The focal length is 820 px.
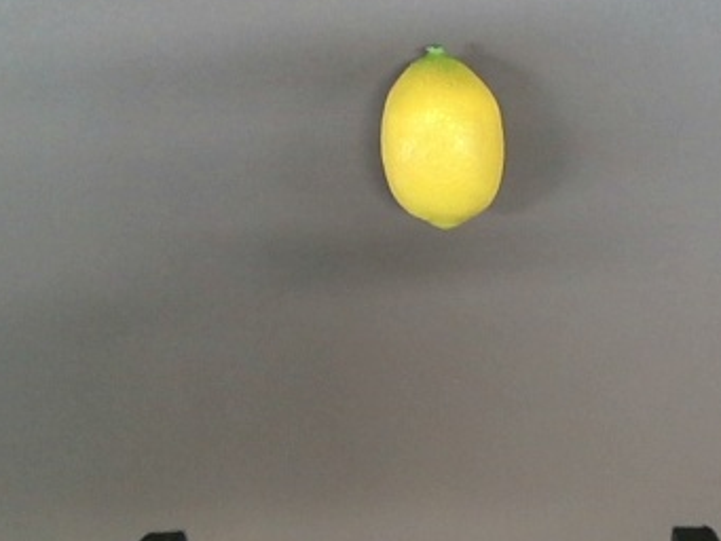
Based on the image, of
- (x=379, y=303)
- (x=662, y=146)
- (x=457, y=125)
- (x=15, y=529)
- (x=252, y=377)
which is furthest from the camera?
(x=15, y=529)

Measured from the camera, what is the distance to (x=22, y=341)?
549 mm

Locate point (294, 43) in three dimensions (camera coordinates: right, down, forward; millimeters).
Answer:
(-34, -122, 443)

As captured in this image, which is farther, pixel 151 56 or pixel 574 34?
pixel 151 56

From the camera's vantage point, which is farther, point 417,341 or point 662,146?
point 417,341

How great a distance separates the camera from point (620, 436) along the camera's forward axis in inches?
19.16

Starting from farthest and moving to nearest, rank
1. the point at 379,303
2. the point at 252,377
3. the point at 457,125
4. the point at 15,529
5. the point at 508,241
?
1. the point at 15,529
2. the point at 252,377
3. the point at 379,303
4. the point at 508,241
5. the point at 457,125

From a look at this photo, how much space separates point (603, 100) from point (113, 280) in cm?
30.8

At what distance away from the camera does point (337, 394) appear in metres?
0.516

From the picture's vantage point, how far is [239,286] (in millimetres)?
503

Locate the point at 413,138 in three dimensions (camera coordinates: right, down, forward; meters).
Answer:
(0.026, -0.063, 0.392)

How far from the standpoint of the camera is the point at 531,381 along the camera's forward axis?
48.5cm

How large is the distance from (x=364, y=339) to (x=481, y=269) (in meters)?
0.084

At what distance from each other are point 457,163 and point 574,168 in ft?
0.269

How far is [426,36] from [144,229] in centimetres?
20.1

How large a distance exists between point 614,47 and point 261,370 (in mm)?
284

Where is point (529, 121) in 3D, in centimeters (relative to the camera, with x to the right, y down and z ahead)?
(9.1, -8.0, 43.0)

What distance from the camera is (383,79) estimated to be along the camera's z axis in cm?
44.0

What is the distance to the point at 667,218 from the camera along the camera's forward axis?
0.433 metres

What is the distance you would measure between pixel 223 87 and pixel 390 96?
4.15 inches

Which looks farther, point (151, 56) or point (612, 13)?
point (151, 56)

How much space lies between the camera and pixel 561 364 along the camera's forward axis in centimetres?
47.7

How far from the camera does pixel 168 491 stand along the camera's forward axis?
0.570 meters
